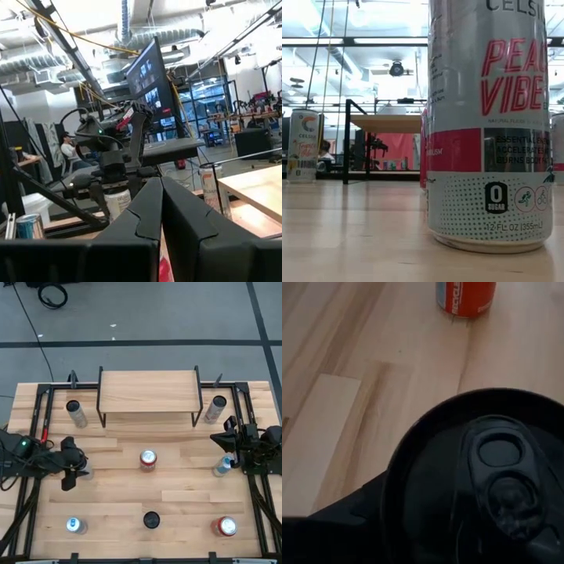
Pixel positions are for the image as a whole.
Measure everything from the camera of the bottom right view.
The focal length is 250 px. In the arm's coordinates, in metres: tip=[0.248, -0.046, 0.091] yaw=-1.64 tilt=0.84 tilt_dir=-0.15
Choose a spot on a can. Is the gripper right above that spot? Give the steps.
Can: pixel (508, 477)
Going straight down, the gripper lands at: (481, 469)
Gap right in the image ≈ 0.001 m
Gap up in the image ≈ -0.014 m
Image right, in the arm's axes = (cos(yaw), sin(yaw)) = (cos(-1.64), sin(-1.64)) = (-0.069, -0.998)
Image up, in the arm's axes = (-sin(yaw), cos(yaw)) = (0.998, -0.069)
Move = gap right · image right + gap up · image up = 0.001 · (-0.069, -0.998) + (-0.014) · (0.998, -0.069) = (-0.014, 0.000) m
Target = tip + move = (0.248, -0.046) + (-0.014, 0.000) = (0.234, -0.046) m
Length of the move = √((-0.014)² + 0.000²) = 0.014 m
Lined up (within 0.02 m)? 0.014 < 0.02, so yes
